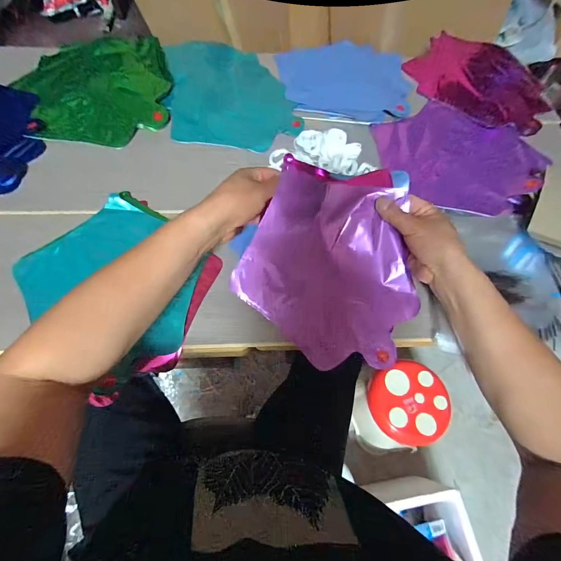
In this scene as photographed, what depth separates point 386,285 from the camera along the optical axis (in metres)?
0.374

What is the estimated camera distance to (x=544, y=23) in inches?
32.35

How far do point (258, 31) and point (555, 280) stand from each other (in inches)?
28.79

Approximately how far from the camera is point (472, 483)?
3.057ft

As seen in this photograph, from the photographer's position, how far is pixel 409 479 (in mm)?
984

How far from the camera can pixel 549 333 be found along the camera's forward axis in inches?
14.12

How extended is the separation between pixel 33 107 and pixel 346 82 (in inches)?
22.32

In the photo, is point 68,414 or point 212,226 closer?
point 68,414

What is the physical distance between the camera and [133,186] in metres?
0.691

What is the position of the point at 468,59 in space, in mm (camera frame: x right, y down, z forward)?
(402, -470, 637)

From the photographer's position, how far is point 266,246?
1.206 ft

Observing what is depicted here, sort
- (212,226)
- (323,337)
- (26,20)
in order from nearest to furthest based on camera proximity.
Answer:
(212,226) → (323,337) → (26,20)

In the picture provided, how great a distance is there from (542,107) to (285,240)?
0.607 metres

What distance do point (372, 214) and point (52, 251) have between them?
42.7 centimetres

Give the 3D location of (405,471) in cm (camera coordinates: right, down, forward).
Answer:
(43.3, 66.0, 98.6)

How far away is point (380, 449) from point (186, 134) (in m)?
1.028

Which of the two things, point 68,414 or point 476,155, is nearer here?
point 68,414

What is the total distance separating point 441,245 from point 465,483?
3.419 ft

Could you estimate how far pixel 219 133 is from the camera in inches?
20.09

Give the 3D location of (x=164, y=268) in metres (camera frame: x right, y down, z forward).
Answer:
(-0.112, -0.011, 0.283)

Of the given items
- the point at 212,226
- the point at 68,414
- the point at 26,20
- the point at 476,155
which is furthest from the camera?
the point at 26,20

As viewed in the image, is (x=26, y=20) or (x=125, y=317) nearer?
(x=125, y=317)

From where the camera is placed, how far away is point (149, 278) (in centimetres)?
27.5
